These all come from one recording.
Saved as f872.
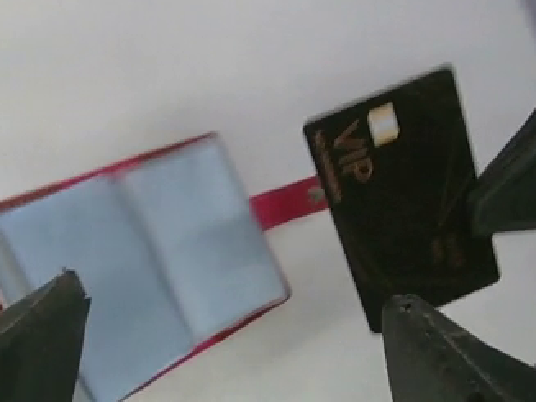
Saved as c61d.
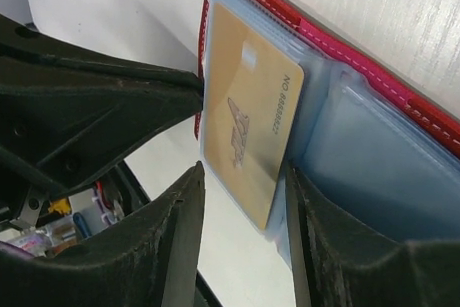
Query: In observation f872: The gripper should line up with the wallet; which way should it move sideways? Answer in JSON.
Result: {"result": "left"}
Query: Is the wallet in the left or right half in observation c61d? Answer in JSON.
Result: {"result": "right"}
